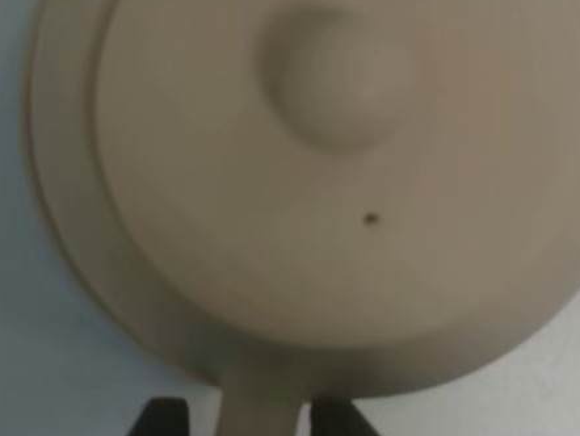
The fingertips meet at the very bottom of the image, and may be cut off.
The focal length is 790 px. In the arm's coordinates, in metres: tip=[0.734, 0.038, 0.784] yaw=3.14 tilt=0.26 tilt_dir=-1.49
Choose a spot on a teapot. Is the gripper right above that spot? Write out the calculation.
Teapot: pixel (358, 166)
Spot straight below the gripper: (253, 337)
Error right in the picture ≈ 0.019 m
Error up in the picture ≈ 0.037 m
Picture right, in the arm's axes = (cos(yaw), sin(yaw)) = (cos(3.14), sin(3.14)) = (-1.000, 0.002)
Picture up, in the arm's axes = (-sin(yaw), cos(yaw)) = (-0.002, -1.000)
Move = error right × picture right + error up × picture up = 0.019 × (-1.000, 0.002) + 0.037 × (-0.002, -1.000) = (-0.019, -0.037) m
Goal = tip + move = (0.734, 0.038) + (-0.019, -0.037) = (0.715, 0.001) m
Length of the move = √((-0.019)² + (-0.037)²) = 0.042 m
Lined up (within 0.02 m)? 0.042 ≥ 0.02, so no
